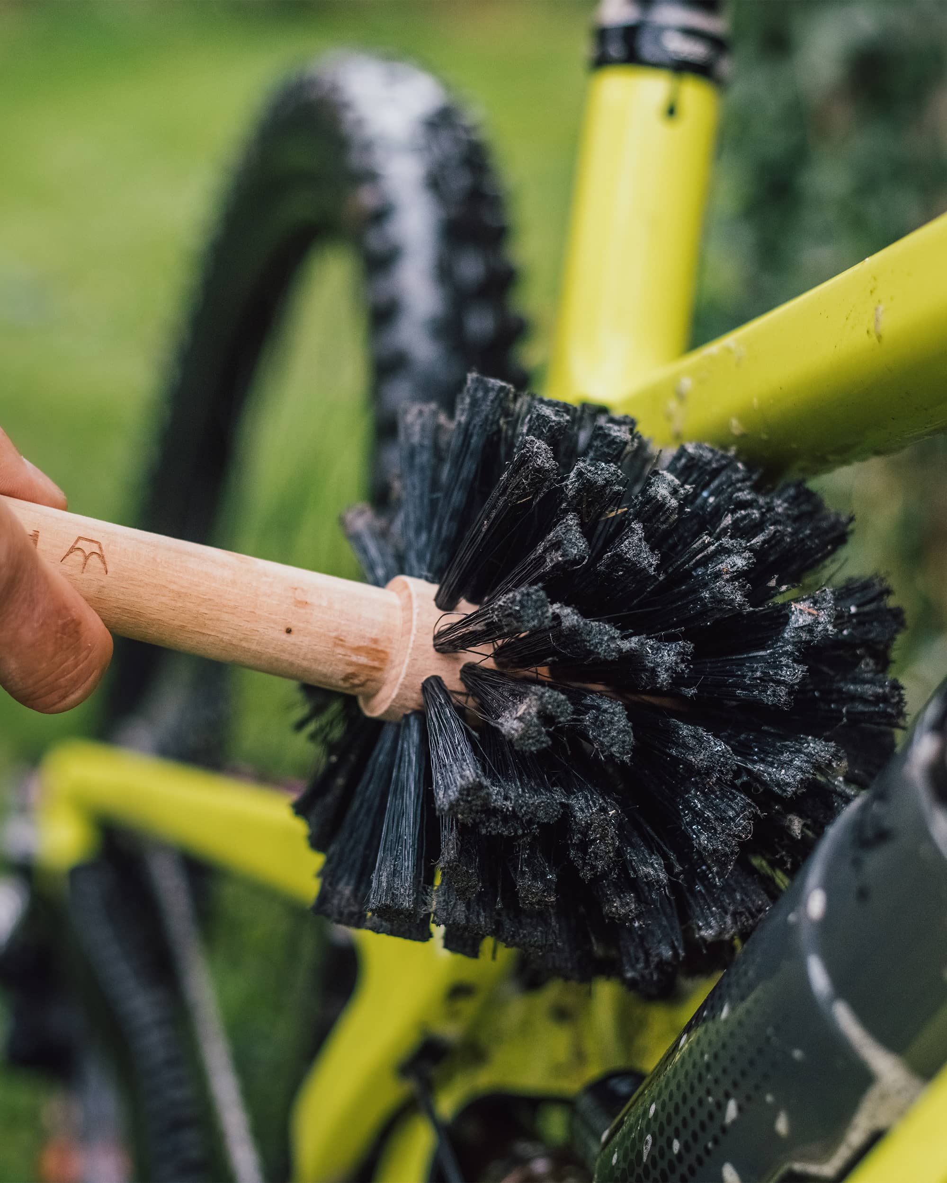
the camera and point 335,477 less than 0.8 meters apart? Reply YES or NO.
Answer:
YES.
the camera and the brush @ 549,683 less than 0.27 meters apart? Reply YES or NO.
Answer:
NO.
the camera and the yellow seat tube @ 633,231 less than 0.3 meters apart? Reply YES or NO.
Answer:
NO.
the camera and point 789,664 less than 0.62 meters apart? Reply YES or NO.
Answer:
YES.
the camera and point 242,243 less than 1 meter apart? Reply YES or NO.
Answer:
YES.
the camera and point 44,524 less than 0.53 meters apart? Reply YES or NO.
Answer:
YES.
